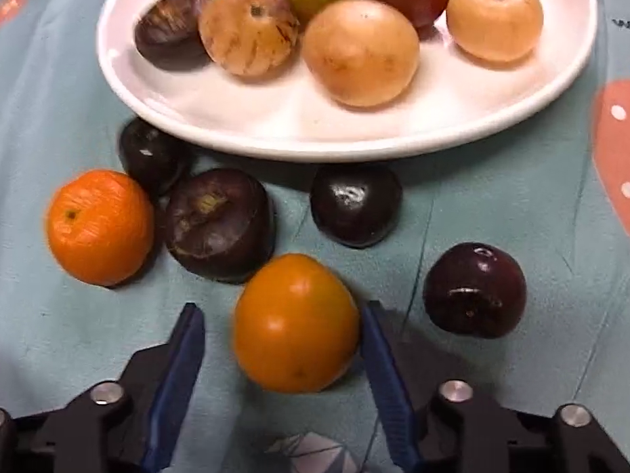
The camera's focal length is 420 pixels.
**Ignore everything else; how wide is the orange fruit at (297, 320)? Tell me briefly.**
3.7 cm

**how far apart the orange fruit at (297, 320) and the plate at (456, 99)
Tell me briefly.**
10.8 cm or so.

